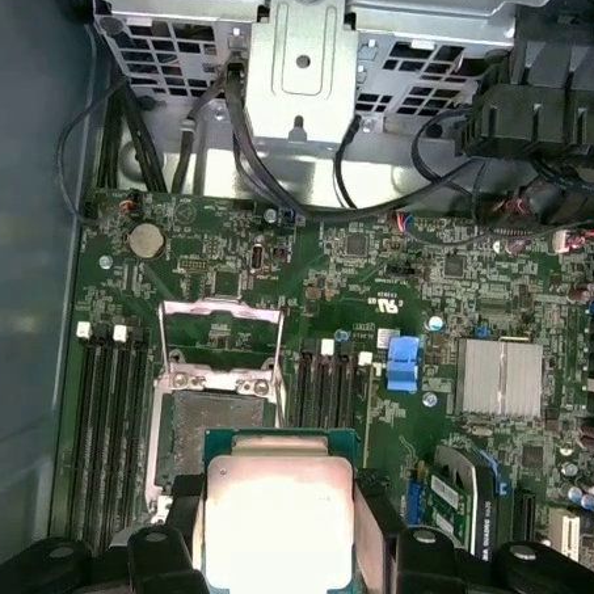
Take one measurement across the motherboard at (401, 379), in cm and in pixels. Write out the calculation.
Physical size ≈ 30.0 cm
Endpoints: (66, 368), (585, 386)
Size in the image = sqrt((585 - 66)^2 + (386 - 368)^2) = 519 px
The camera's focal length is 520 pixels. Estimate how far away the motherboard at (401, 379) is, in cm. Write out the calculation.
Distance = focal length * physical size / size in the image = 520 * 30.0 / 519 = 30.1 cm
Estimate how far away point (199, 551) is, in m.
0.13
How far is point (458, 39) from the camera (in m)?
0.23
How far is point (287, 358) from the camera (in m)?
0.30
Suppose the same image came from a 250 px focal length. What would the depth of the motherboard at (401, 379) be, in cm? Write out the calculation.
Distance = focal length * physical size / size in the image = 250 * 30.0 / 519 = 14.5 cm
